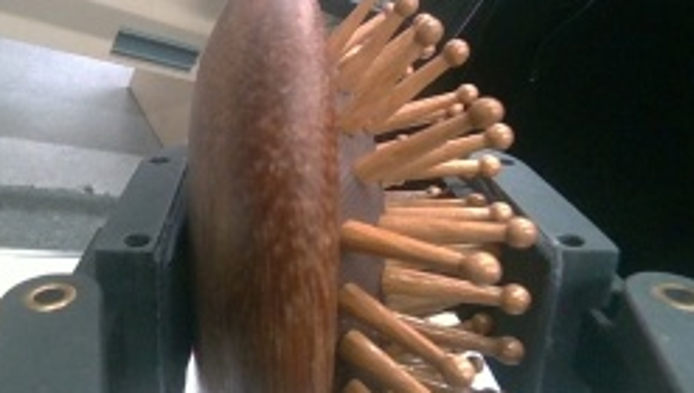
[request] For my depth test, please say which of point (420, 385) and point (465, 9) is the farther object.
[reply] Point (465, 9).
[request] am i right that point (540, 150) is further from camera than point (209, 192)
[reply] Yes.
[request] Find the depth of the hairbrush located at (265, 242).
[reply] About 2.8 inches.
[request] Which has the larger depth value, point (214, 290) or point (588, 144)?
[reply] Point (588, 144).
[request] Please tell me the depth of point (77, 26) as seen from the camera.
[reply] About 48.8 inches.
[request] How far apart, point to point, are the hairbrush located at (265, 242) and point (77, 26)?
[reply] About 53.3 inches.
